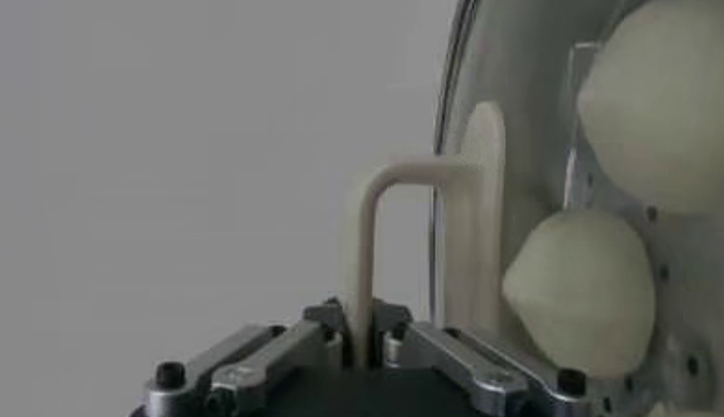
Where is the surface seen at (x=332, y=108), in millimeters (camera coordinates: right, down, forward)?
(-26, -87, 522)

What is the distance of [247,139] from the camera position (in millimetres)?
523

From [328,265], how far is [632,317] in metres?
0.303

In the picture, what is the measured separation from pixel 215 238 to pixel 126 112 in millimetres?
134

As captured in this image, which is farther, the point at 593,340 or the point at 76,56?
the point at 76,56

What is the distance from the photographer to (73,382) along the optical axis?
51.7 centimetres

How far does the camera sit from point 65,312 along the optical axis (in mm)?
515

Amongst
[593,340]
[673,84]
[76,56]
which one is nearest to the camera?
[673,84]

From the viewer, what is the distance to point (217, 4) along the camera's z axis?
50.4 centimetres

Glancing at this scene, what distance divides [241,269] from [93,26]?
0.245 meters

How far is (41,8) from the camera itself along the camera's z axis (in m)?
0.495

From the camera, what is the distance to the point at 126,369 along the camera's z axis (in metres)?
0.521

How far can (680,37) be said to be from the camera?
0.205 meters

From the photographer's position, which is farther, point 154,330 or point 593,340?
point 154,330

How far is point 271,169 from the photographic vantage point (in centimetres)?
52.6

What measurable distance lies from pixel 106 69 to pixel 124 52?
0.022m

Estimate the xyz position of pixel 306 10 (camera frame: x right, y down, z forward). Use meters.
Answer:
(-0.048, -0.170, 0.512)
